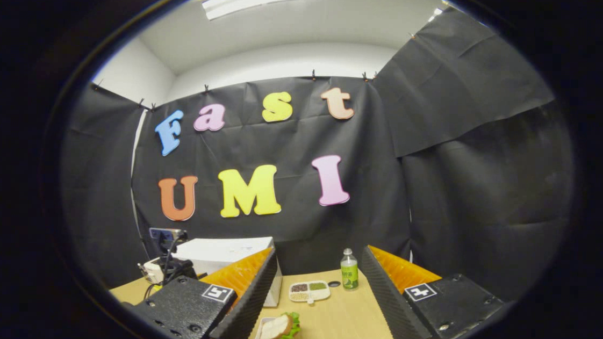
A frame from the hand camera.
Q1. Is the point at (357, 88) nearer than 200 centimeters to the camera or not? Answer yes or no.
A1. yes

Q2. Can you tell if the point at (322, 211) is closer to the camera than the point at (299, 107)? Answer yes or no.
A2. yes

Q3. Along the viewing direction, how far away is the point at (382, 107) (cm)? Just the number.
A3. 104.4

Q4. What's the distance to the point at (257, 86) from the camera position (cm)? Just the number.
A4. 106.6

